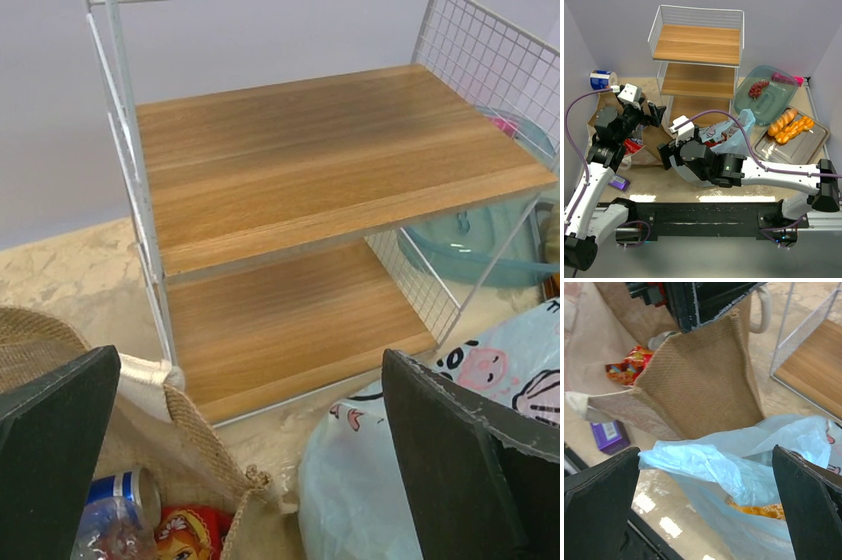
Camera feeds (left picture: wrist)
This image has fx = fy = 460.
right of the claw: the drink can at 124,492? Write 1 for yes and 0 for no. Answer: 0
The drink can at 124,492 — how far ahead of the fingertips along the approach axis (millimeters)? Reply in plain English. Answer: Moving straight along its axis, the tool tip reaches the level of the drink can at 124,492 after 21 mm.
